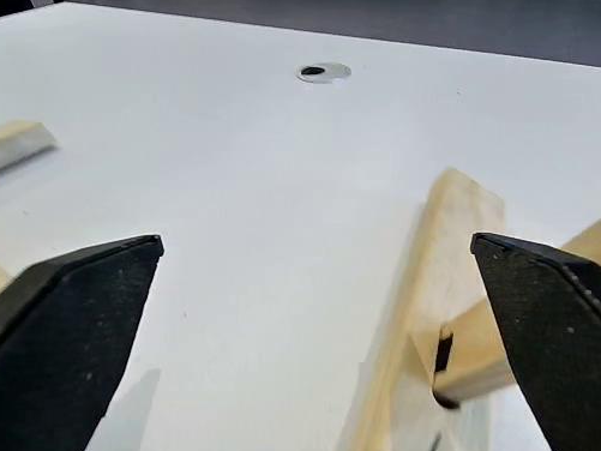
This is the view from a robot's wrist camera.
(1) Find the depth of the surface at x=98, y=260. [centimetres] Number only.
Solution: 7.6
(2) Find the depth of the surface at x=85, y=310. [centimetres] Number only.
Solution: 7.1
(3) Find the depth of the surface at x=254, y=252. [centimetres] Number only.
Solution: 20.6
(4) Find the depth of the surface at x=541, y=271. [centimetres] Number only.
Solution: 6.9
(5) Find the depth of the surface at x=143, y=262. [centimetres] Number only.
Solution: 9.3
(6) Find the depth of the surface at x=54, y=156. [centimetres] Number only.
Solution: 29.6
